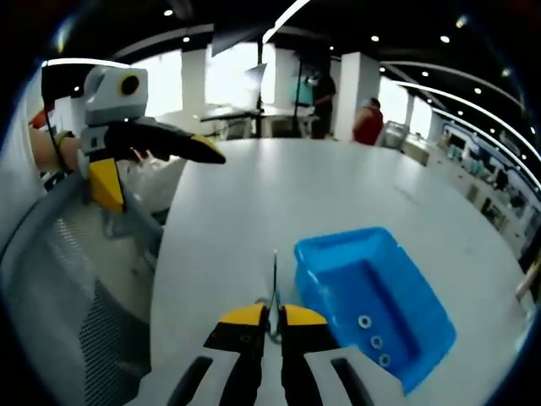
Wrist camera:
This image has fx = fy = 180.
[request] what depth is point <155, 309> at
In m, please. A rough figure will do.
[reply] 0.14 m
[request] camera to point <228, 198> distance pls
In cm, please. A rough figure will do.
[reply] 32 cm
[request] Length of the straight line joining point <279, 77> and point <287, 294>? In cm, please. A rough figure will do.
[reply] 425 cm
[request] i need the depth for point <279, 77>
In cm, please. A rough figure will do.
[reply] 306 cm
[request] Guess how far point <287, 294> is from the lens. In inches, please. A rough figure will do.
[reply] 7 in
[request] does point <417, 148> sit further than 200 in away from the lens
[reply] no
